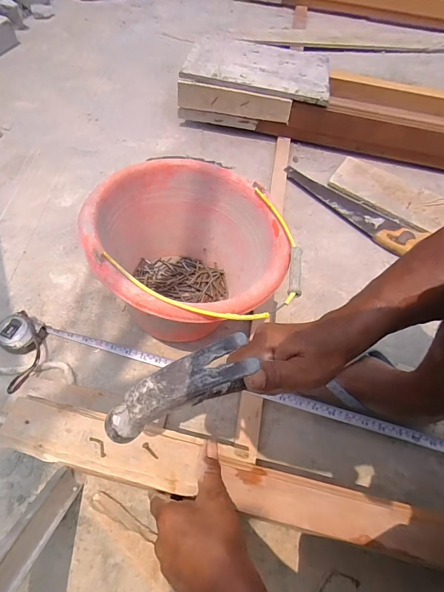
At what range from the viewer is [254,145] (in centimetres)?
91.7

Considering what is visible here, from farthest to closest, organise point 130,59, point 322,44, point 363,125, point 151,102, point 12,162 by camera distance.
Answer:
point 322,44
point 130,59
point 151,102
point 363,125
point 12,162

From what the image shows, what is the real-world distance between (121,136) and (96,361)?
2.047 feet

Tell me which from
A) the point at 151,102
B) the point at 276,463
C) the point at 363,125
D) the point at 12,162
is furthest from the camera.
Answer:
the point at 151,102

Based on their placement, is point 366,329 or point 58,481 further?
point 58,481

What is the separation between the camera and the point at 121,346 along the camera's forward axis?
0.547m

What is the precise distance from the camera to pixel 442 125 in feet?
2.789

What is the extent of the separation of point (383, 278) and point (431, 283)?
1.58 inches

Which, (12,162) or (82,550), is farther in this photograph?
(12,162)

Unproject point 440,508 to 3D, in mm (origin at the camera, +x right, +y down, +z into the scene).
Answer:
(301, 294, 517)

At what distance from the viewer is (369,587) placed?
17.89 inches

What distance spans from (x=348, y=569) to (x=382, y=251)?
563mm

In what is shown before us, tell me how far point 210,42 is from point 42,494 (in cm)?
106.4

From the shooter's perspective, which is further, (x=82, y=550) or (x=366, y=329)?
(x=82, y=550)

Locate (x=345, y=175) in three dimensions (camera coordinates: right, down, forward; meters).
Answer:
(0.297, -0.295, 0.835)

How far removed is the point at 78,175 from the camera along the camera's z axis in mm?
765

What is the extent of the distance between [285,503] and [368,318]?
0.218 meters

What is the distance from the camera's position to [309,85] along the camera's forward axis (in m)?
0.819

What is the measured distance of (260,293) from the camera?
0.421m

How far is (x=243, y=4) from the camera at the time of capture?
1.469m

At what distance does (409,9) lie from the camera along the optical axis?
154.1 centimetres

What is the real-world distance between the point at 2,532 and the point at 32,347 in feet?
0.802

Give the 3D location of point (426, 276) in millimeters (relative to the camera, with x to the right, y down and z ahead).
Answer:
(194, -20, 343)
